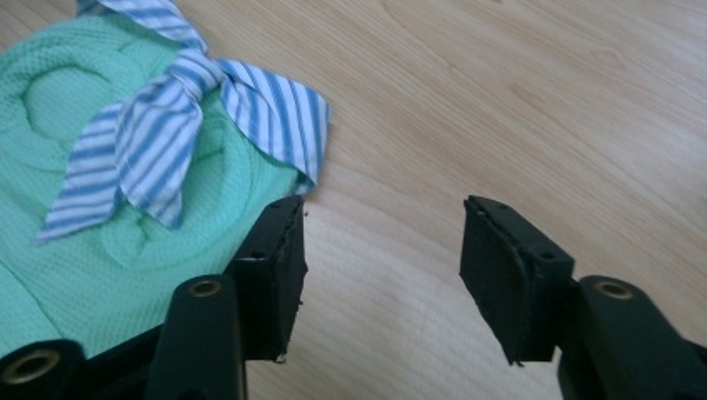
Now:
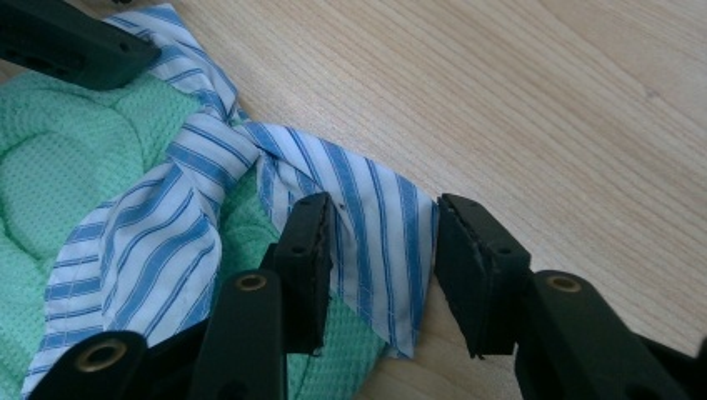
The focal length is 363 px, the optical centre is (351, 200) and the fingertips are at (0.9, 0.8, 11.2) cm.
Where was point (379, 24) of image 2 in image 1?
[299, 22]
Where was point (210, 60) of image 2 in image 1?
[193, 26]
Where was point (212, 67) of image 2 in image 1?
[194, 28]
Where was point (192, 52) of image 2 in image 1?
[180, 15]
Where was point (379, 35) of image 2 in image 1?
[299, 28]
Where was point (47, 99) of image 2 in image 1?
[74, 40]
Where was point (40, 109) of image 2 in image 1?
[69, 46]
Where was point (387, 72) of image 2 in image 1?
[304, 48]
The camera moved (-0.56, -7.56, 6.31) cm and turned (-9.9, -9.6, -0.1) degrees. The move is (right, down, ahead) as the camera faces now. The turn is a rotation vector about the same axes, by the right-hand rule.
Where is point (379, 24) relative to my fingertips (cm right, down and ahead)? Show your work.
Match in image 1: (299, 22)
Lens distortion: small
With the camera's turn undone = (299, 22) rotated by (9.9, 9.6, 0.1) degrees = (358, -62)
Disparity in y = -62 - 24 = -86 px
Pixels from centre = -62 - 200 = -262 px
Depth = (focal length * move down - pixels from centre * move ahead) / disparity = (363 * (-7.56) - (-262) * 6.31) / (-86) = (-2744.28 - (-1653.22)) / (-86) = -1091.06 / (-86) = 12.7 cm
Right of the camera = (x - centre x) * depth / focal length = (379 - 351) * 12.7 / 363 = 1.0 cm
Down from the camera = (y - centre y) * depth / focal length = (24 - 200) * 12.7 / 363 = -6.2 cm
From the fingertips = (right, down, depth) - fingertips = (1.0, -6.2, 12.7) - (0.9, 0.8, 11.2) = (0.1, -7.0, 1.5) cm
Would the fingertips close on that exact spot? no
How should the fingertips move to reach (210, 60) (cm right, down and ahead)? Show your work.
Match in image 1: (193, 26)
Lens distortion: small
With the camera's turn undone = (193, 26) rotated by (9.9, 9.6, 0.1) degrees = (249, -46)
Disparity in y = -46 - 60 = -106 px
Pixels from centre = -46 - 200 = -246 px
Depth = (focal length * move down - pixels from centre * move ahead) / disparity = (363 * (-7.56) - (-246) * 6.31) / (-106) = (-2744.28 - (-1552.26)) / (-106) = -1192.02 / (-106) = 11.2 cm
Right of the camera = (x - centre x) * depth / focal length = (210 - 351) * 11.2 / 363 = -4.4 cm
Down from the camera = (y - centre y) * depth / focal length = (60 - 200) * 11.2 / 363 = -4.3 cm
From the fingertips = (right, down, depth) - fingertips = (-4.4, -4.3, 11.2) - (0.9, 0.8, 11.2) = (-5.3, -5.1, 0.0) cm
Would the fingertips close on that exact spot? no
